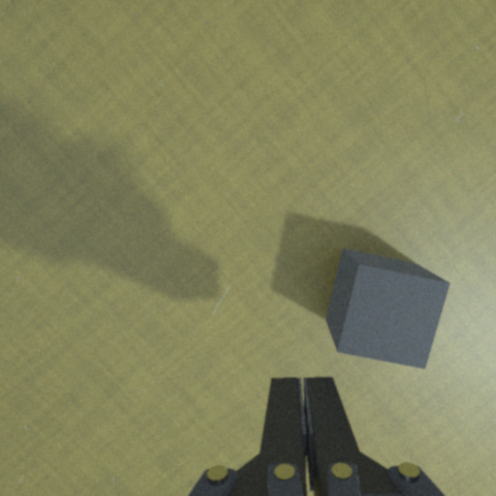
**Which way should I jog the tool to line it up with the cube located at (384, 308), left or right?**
Right.

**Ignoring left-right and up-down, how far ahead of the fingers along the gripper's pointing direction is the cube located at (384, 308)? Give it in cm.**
Approx. 2.5 centimetres.

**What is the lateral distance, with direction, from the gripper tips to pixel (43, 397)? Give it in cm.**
13.1 centimetres to the left.

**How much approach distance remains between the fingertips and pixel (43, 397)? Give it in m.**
Approx. 0.060 metres.

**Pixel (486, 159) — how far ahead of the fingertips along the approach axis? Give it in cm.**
Approx. 6.4 centimetres.

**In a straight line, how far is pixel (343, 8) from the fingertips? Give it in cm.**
Approx. 16.5 centimetres.

